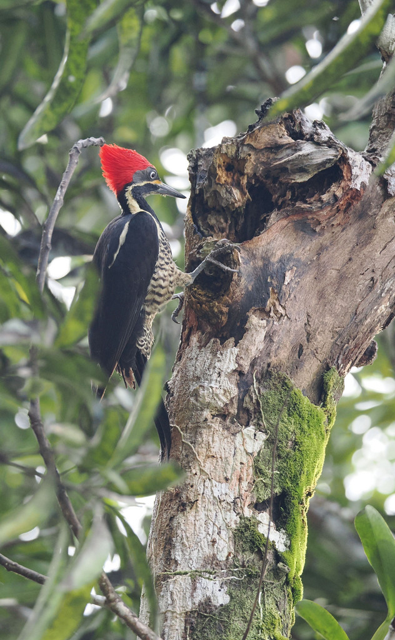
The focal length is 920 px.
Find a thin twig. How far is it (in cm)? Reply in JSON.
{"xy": [59, 204], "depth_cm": 100.2}
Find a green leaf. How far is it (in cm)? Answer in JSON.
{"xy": [142, 407], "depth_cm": 85.0}
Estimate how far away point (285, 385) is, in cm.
115.7
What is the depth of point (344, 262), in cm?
122.8
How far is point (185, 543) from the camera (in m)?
1.049
